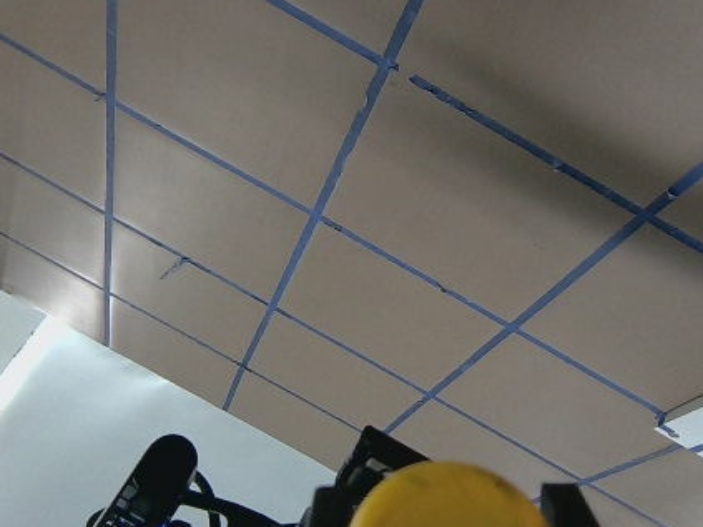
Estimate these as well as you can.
Q1. So how far is point 414,381 from point 238,235? Use inches. Format: JSON
A1. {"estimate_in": 12.0}

Q2. Please tell me the depth of point 414,381 as seen from the camera. Use inches. Format: JSON
A2. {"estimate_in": 39.9}

Q3. What's the camera depth reading for point 610,383? Use inches. Format: JSON
A3. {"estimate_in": 32.2}

